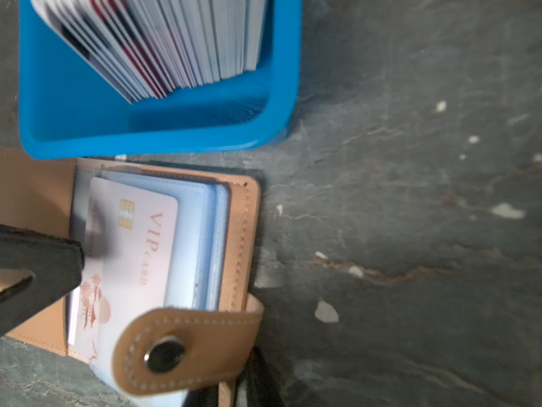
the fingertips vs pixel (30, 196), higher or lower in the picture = lower
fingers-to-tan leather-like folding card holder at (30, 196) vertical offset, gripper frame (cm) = 3.9 up
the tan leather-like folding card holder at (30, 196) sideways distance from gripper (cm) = 11.3 left
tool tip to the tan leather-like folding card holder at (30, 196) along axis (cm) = 6.0
